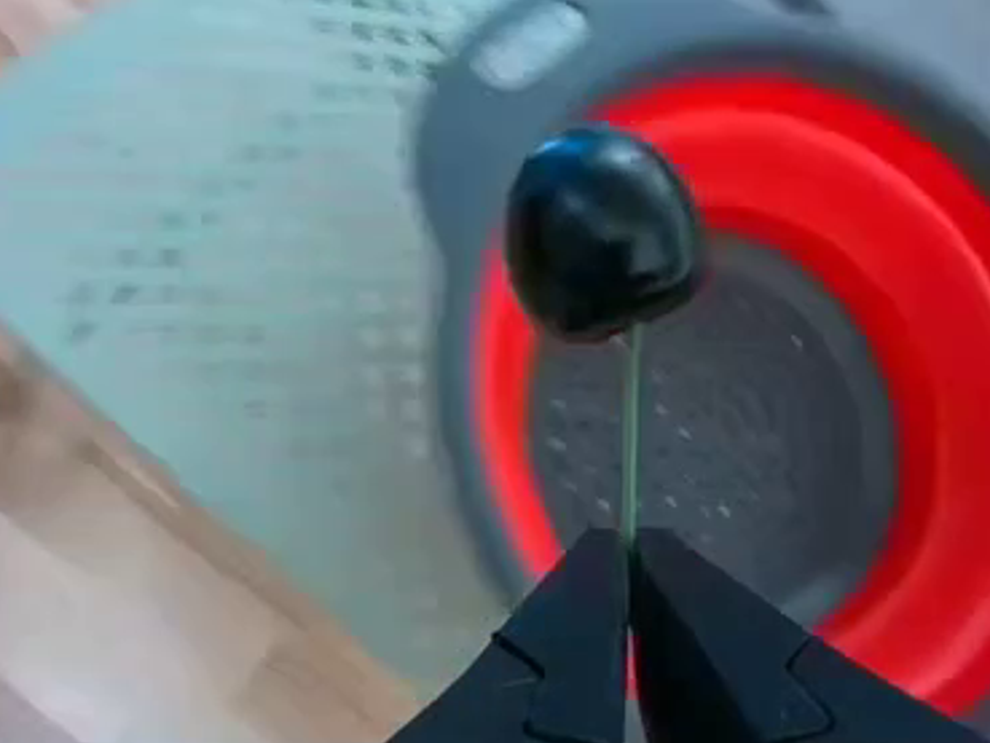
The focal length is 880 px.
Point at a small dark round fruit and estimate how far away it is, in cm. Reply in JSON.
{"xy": [599, 226], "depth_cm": 9.6}
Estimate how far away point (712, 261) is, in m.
0.29
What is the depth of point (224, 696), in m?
0.36
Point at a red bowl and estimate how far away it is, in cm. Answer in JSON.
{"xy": [969, 406], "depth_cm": 27.3}
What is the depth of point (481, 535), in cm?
18.4
